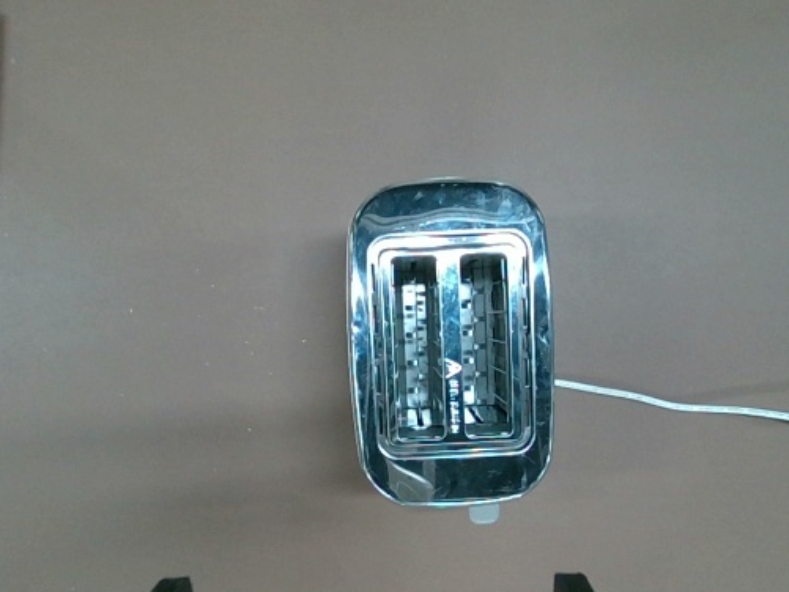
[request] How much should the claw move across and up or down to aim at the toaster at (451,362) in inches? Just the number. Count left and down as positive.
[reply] -1.6, -1.0
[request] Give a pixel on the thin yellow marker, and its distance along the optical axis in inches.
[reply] Thin yellow marker not found
